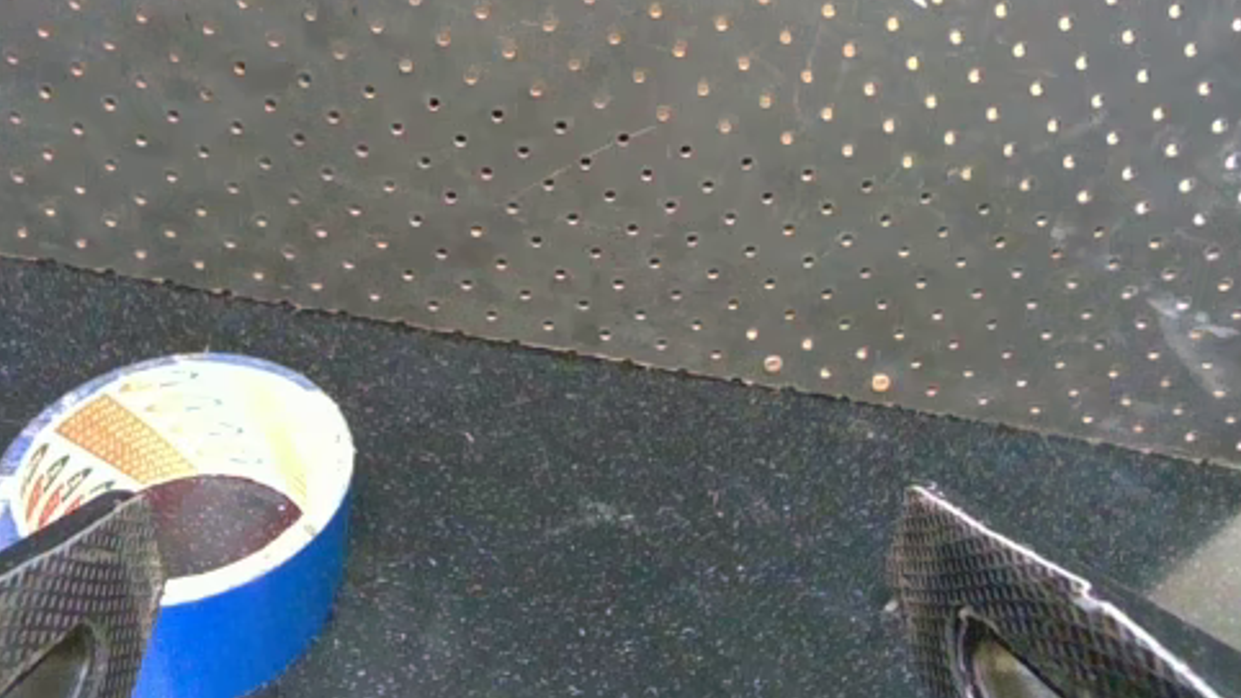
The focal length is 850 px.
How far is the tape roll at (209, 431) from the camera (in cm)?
23.5
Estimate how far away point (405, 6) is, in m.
0.325
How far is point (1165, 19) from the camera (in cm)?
31.0
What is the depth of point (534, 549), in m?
0.276
